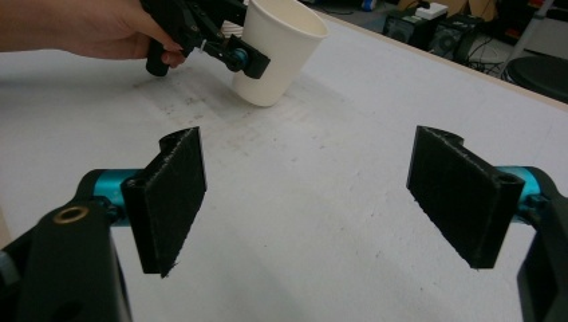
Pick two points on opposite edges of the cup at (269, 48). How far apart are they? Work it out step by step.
Real size ≈ 6.2 cm
Edge pixels: (244, 29), (299, 70)
Size in the image = √((299 - 244)² + (70 - 29)²) = 69 px
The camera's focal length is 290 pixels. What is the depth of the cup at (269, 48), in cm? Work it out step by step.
Distance from the camera = focal length × real size / size in the image = 290 × 6.2 / 69 = 26.1 cm
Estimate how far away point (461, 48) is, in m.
1.572
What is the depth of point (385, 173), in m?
0.250
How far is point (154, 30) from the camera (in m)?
0.262
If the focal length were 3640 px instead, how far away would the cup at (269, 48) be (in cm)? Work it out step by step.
Distance from the camera = focal length × real size / size in the image = 3640 × 6.2 / 69 = 327.1 cm
